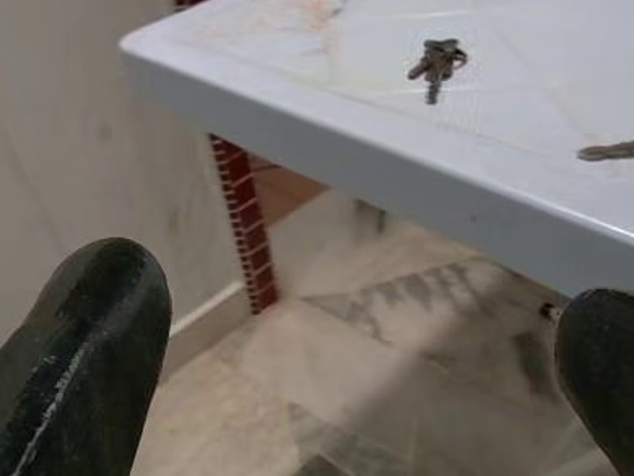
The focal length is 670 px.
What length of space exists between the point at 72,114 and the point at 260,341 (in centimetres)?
52.4

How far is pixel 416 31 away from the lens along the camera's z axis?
0.43m

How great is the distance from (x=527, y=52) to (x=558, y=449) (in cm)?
71.2

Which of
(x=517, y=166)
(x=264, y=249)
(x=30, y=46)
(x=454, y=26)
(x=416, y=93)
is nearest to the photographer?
(x=517, y=166)

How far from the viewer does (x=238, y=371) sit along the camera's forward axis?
3.842 ft

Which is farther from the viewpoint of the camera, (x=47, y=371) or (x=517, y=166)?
(x=517, y=166)

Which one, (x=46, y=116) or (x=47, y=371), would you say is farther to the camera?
(x=46, y=116)

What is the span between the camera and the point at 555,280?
282mm

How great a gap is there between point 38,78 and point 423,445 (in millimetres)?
757

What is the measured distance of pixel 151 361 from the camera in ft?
0.31

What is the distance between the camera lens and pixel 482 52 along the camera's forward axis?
39.6cm

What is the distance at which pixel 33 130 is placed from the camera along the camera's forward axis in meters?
0.89

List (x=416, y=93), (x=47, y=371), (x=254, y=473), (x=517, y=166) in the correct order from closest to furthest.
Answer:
1. (x=47, y=371)
2. (x=517, y=166)
3. (x=416, y=93)
4. (x=254, y=473)

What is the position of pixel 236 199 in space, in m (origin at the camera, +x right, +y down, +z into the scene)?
(-0.138, -0.066, 1.146)

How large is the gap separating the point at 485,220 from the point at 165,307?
0.22 m

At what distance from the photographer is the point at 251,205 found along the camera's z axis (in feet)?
3.85

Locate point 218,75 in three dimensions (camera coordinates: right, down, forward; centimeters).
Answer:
(-6.1, -10.1, 41.9)

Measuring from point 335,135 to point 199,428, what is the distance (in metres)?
0.84

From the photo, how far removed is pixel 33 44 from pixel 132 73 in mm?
455

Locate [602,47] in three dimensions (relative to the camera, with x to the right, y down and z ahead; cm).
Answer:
(16.6, -11.0, 38.4)

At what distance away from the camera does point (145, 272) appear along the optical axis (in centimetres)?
9.3

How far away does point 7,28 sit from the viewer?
839mm

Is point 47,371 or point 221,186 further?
point 221,186
